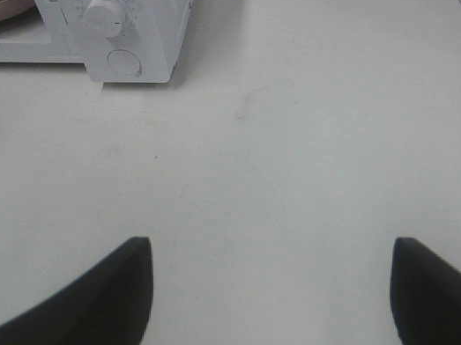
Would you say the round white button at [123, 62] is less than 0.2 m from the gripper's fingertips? No.
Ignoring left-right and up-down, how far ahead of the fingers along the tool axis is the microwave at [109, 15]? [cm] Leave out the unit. 35.4
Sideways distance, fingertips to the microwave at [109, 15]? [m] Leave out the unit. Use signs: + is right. -0.153
